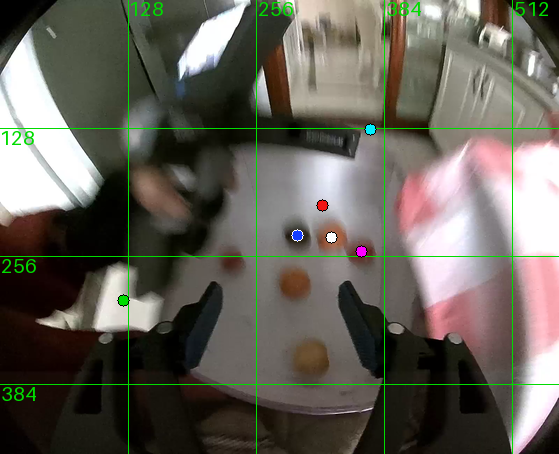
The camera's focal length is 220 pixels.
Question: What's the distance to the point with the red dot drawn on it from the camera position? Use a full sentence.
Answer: The distance between the lens and the point with the red dot drawn on it is 15.0 inches.

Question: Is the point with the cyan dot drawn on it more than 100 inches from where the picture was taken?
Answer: no

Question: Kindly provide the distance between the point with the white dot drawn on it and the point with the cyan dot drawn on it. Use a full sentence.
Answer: The Euclidean distance from the point with the white dot drawn on it to the point with the cyan dot drawn on it measures 50.4 inches.

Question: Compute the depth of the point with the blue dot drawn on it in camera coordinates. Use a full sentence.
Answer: The camera sees the point with the blue dot drawn on it at a depth of 13.9 inches.

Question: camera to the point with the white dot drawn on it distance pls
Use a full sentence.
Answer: The z-distance from the camera to the point with the white dot drawn on it is 13.4 inches.

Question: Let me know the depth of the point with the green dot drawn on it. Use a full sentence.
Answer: The point with the green dot drawn on it has a depth from the camera of 12.4 inches.

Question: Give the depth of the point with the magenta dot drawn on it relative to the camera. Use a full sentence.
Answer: The distance from the camera to the point with the magenta dot drawn on it is 12.5 inches.

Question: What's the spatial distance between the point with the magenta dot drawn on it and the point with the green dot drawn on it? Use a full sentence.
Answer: distance from the point with the magenta dot drawn on it to the point with the green dot drawn on it is roughly 17.1 inches

